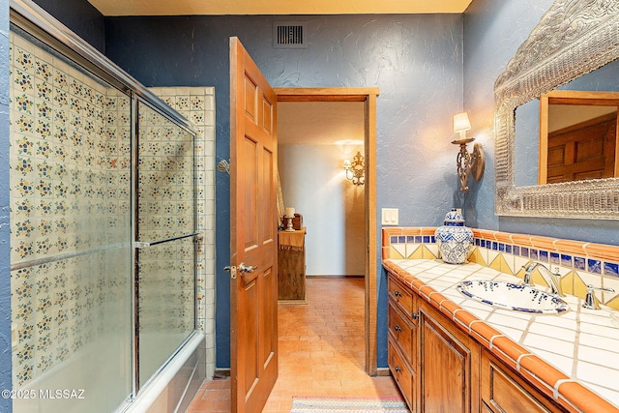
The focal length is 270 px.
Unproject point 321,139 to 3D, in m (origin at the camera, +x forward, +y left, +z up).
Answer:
(4.41, -0.20, 1.09)

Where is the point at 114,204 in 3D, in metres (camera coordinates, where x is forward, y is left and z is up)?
(1.82, 1.32, 0.01)

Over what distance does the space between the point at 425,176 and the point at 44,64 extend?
2408 millimetres

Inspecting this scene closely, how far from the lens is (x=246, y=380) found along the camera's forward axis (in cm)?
135

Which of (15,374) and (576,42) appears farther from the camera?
(15,374)

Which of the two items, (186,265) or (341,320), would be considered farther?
(341,320)

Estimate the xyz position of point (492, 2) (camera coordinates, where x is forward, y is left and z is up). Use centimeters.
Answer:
(162, -110, 123)

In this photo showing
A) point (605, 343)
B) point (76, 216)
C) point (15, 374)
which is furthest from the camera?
point (76, 216)

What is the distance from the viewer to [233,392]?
1248 millimetres

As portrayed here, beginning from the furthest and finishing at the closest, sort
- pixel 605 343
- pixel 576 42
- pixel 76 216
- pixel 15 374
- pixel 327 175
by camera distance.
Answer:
pixel 327 175 → pixel 76 216 → pixel 15 374 → pixel 576 42 → pixel 605 343

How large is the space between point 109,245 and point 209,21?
5.59 feet

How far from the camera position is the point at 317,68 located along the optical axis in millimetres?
1951

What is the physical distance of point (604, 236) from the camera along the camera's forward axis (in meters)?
1.02

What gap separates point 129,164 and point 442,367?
6.22 ft

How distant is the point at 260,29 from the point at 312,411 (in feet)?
8.34

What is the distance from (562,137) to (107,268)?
259 cm

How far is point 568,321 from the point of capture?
838 millimetres

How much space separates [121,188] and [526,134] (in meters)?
2.37

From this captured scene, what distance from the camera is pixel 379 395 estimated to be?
5.69 ft

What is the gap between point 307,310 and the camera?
126 inches

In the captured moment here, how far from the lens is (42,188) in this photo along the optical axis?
1478 millimetres

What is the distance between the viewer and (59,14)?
1.60 m

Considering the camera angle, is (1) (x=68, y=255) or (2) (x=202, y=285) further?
(2) (x=202, y=285)
